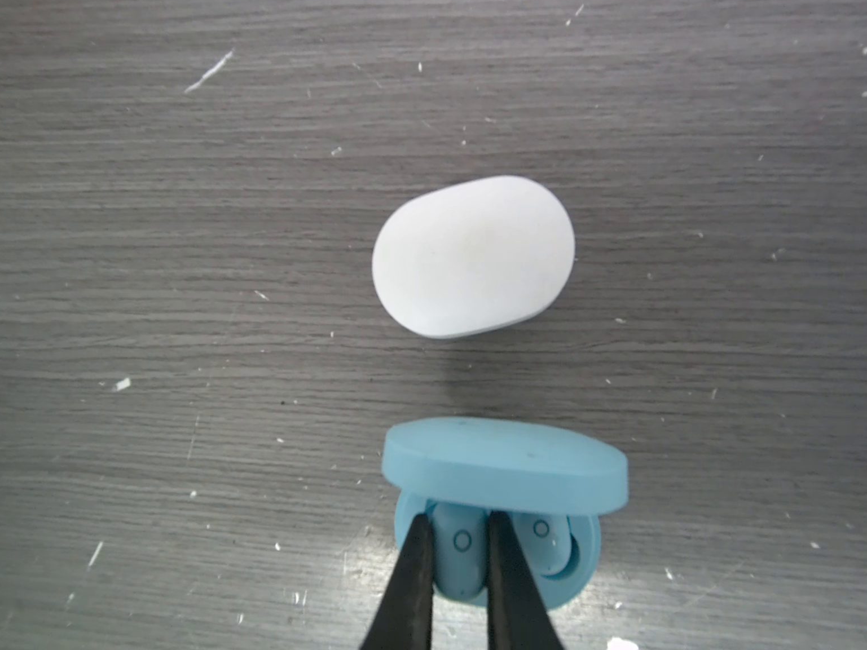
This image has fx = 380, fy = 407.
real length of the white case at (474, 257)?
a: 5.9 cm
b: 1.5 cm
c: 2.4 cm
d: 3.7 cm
a: 5.9 cm
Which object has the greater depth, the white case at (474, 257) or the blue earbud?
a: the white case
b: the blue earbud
a: the white case
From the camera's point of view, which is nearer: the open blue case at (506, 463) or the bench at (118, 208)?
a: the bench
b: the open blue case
b: the open blue case
